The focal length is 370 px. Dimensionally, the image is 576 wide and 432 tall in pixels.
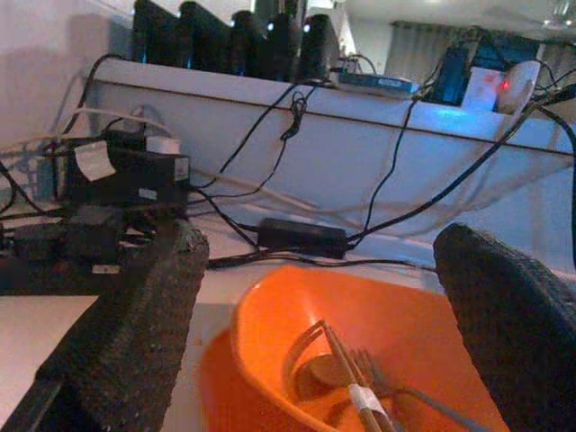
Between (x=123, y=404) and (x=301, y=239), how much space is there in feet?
1.554

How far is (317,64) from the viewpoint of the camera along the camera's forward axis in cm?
56.2

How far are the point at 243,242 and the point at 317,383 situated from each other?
0.299 meters

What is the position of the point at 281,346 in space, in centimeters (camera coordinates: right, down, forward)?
(-0.5, 9.5, 27.2)

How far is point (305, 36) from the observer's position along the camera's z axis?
566 millimetres

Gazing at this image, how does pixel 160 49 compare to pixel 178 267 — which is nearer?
pixel 178 267

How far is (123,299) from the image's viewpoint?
66 mm

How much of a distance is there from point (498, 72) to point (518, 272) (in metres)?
0.559

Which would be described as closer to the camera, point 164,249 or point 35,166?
point 164,249

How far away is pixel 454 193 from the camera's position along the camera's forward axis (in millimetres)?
506

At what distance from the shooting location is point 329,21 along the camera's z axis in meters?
0.564

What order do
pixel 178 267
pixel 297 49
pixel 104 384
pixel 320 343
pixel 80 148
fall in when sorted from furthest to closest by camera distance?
1. pixel 297 49
2. pixel 80 148
3. pixel 320 343
4. pixel 178 267
5. pixel 104 384

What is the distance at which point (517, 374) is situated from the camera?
0.067 metres

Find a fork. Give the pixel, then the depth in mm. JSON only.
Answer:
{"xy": [383, 382], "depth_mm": 281}

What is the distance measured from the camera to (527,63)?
47.3 cm

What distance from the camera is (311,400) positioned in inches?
9.88

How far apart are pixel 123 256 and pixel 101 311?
0.347m

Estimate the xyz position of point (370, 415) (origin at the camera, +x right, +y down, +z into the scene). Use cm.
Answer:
(3.9, 9.2, 17.0)
